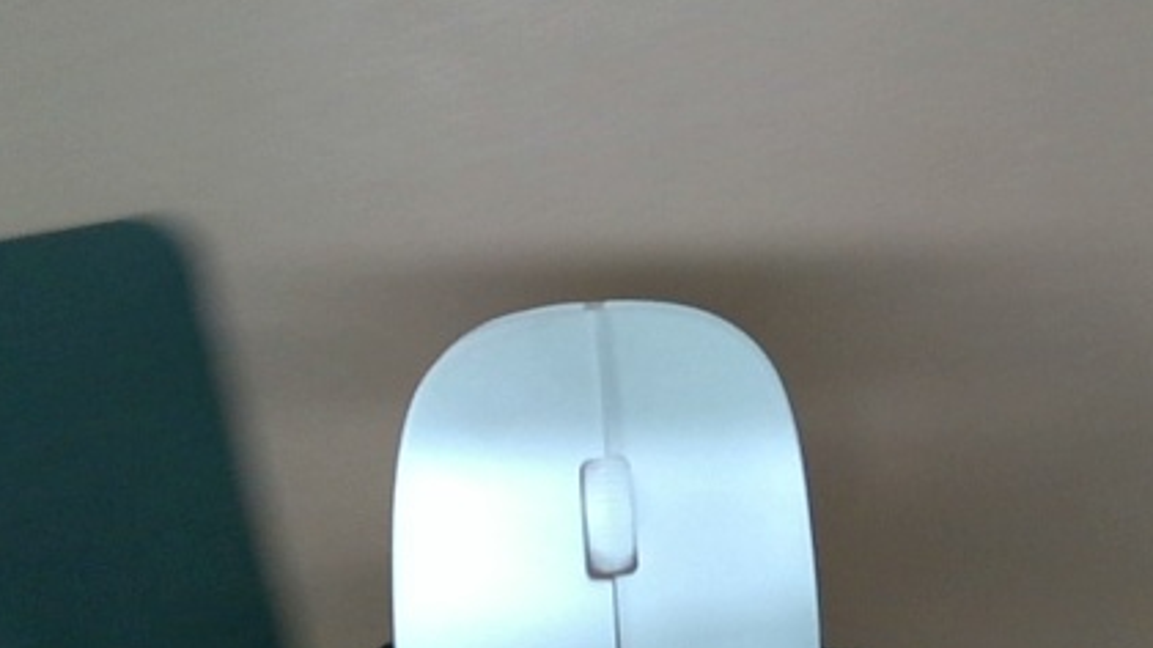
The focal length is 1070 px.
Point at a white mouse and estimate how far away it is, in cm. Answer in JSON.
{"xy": [602, 534], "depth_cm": 14.3}
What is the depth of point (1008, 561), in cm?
24.1
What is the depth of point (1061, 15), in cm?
22.2
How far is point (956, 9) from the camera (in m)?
0.221
